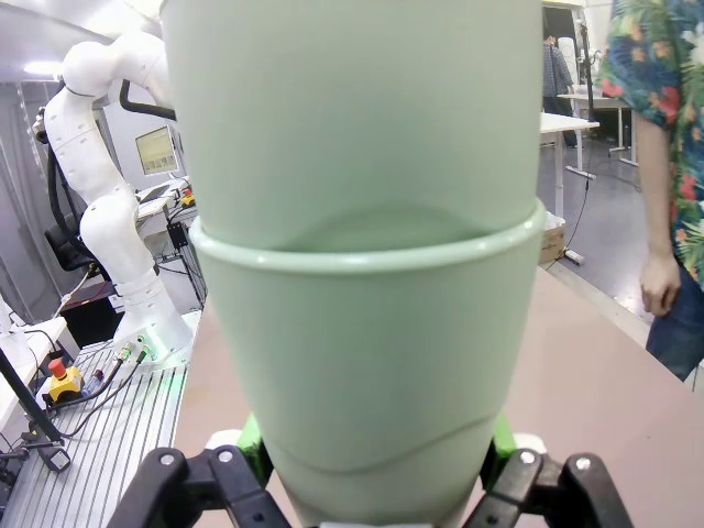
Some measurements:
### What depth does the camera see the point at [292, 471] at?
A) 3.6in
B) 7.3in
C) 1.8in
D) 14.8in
A

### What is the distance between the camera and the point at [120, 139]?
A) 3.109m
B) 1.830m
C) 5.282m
A

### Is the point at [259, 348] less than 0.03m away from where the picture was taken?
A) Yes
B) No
B

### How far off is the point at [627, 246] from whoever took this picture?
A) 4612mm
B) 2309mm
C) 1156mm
B

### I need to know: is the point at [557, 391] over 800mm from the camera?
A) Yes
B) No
B

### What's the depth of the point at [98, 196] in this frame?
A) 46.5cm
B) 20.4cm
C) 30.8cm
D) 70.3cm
D

